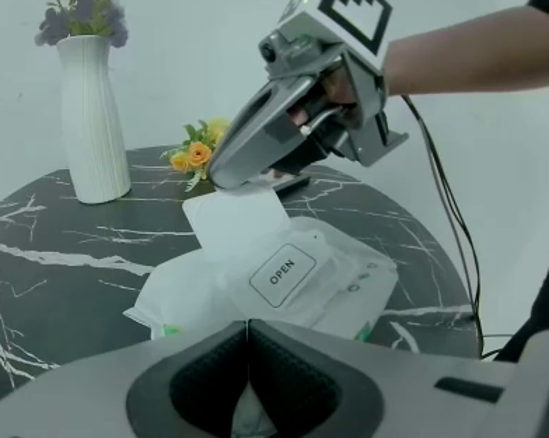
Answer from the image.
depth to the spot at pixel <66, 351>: 8.9 cm
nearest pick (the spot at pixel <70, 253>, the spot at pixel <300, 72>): the spot at pixel <300, 72>
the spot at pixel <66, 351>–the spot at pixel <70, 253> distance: 12.0 cm
